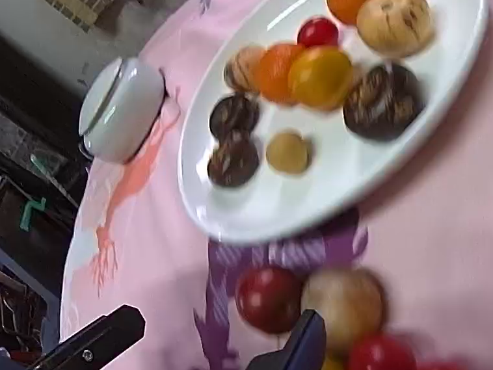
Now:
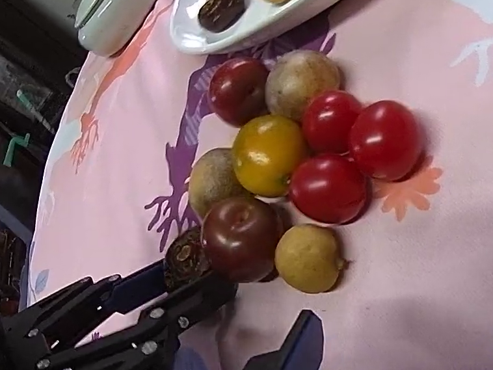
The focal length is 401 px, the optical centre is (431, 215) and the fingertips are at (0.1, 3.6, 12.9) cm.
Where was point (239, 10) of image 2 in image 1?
[252, 168]
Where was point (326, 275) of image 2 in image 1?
out of view
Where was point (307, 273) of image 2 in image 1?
out of view
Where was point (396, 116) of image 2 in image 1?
out of view
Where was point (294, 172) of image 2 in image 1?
out of view
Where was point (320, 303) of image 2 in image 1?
out of view
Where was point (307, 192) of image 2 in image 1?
out of view
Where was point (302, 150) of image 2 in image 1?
out of view
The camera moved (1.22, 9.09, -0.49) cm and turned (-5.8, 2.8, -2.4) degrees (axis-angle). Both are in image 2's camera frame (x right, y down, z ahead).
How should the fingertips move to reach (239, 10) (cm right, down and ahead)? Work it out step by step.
Same point in image 1: (252, 168)
Lens distortion: too large to triangulate
Estimated depth ~ 24.9 cm
Right of the camera ~ -14.5 cm
Down from the camera ~ -15.5 cm
From the fingertips = (right, down, depth) - fingertips = (-14.5, -15.5, 24.9) - (0.1, 3.6, 12.9) = (-14.6, -19.1, 12.0) cm
Between the fingers? no
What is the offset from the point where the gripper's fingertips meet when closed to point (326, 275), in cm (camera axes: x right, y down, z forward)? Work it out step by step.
Same point in image 1: out of view, so can't triangulate
Estimated depth ~ 15.8 cm
Right of the camera ~ -4.3 cm
Down from the camera ~ 2.4 cm
From the fingertips = (right, down, depth) - fingertips = (-4.3, 2.4, 15.8) - (0.1, 3.6, 12.9) = (-4.4, -1.2, 2.9) cm
Between the fingers? no
